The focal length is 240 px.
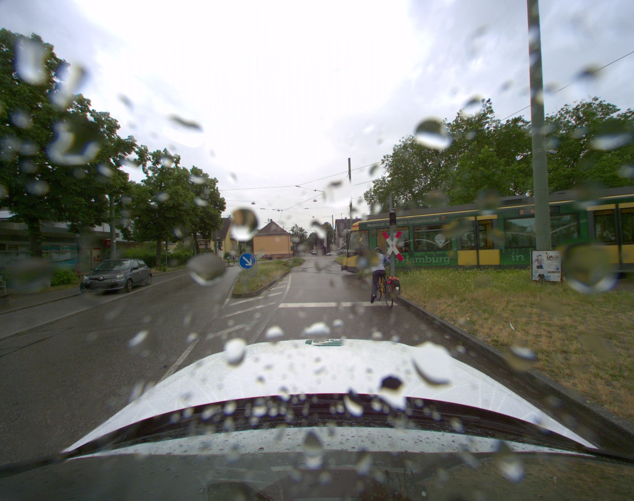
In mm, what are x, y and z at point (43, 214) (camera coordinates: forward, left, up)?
(12691, 14882, 1827)

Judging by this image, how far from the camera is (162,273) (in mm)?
20952

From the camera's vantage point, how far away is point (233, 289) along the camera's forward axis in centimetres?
893

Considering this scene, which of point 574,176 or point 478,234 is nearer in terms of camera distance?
point 478,234

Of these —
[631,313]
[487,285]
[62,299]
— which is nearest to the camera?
[631,313]

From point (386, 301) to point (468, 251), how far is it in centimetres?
649

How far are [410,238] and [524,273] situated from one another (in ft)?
15.3

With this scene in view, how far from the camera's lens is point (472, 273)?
8084mm

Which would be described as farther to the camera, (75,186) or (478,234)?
(75,186)

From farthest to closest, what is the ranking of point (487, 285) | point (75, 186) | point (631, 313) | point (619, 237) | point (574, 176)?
1. point (574, 176)
2. point (75, 186)
3. point (619, 237)
4. point (487, 285)
5. point (631, 313)

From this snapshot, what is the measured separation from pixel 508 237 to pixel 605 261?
9.68 feet

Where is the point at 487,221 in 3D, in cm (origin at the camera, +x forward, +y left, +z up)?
(1017, -711, 116)

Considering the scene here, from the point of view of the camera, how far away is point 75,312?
7388 millimetres

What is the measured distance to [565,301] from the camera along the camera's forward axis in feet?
17.8

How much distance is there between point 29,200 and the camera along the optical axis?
12.3m

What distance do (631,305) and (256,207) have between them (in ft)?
32.7

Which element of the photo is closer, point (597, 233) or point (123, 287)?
point (597, 233)

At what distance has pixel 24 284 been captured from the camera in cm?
1224

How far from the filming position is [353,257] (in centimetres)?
1303

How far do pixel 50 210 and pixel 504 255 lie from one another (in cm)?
2319

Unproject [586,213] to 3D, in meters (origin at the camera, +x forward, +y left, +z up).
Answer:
(8.84, -9.88, 1.30)

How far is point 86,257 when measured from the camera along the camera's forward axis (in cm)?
2137

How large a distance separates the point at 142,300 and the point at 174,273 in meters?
13.5
